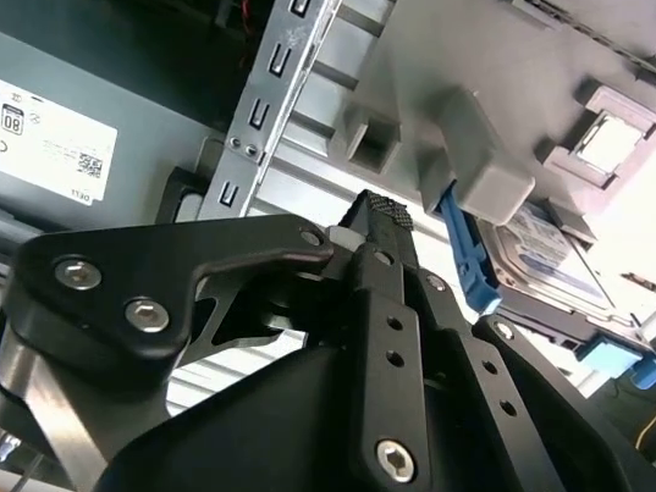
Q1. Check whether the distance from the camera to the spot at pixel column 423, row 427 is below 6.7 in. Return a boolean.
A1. true

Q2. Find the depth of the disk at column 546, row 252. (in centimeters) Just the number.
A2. 29.6

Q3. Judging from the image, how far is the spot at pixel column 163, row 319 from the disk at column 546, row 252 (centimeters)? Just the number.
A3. 27.4

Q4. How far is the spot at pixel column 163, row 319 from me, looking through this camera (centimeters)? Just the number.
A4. 7.3

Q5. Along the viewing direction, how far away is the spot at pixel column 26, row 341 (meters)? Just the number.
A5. 0.071

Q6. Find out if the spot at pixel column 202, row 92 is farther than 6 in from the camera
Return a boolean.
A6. true

